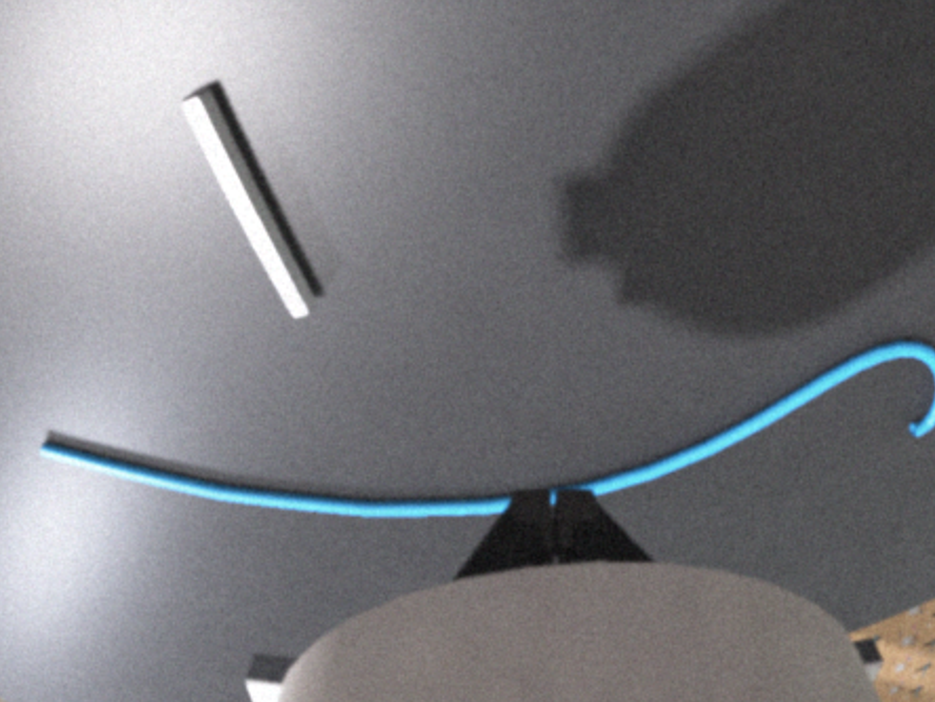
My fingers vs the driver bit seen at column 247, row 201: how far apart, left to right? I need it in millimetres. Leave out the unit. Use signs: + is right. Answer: -69
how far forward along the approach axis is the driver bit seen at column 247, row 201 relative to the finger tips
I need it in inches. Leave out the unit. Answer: 1.6
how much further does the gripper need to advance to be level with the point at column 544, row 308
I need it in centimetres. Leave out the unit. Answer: 5.8
